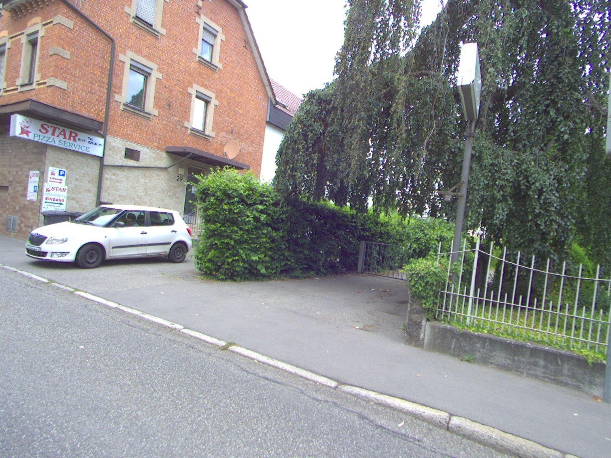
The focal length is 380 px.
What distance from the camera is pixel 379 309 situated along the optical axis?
311 inches

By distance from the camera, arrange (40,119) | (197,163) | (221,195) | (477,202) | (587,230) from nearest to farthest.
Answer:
(477,202) < (221,195) < (587,230) < (40,119) < (197,163)

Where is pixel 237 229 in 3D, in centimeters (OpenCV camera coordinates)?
(-159, 3, 891)

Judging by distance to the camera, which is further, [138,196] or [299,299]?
[138,196]

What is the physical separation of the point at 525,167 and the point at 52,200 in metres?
13.3

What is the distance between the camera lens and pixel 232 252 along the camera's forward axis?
347 inches

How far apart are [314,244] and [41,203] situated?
8509mm

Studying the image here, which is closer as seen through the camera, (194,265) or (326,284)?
(326,284)

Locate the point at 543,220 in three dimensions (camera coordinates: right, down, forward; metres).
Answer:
(4.55, -0.16, 7.04)

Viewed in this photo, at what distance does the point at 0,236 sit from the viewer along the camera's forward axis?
42.6ft

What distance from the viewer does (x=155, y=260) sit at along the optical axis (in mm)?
11052

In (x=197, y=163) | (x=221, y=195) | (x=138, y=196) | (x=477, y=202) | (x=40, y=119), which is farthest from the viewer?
(x=197, y=163)

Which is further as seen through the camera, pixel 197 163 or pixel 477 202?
pixel 197 163

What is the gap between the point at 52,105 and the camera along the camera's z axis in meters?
12.0

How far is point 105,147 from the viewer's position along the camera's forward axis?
1339cm

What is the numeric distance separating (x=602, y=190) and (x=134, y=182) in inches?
574

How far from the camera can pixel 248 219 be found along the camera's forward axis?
897cm

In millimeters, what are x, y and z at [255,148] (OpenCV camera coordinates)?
(-2596, -4039, 19834)

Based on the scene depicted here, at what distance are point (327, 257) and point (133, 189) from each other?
7.77 metres

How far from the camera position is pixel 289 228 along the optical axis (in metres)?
10.6

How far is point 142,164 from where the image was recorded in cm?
1462

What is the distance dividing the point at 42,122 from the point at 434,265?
1208cm

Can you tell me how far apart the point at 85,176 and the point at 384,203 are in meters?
10.2
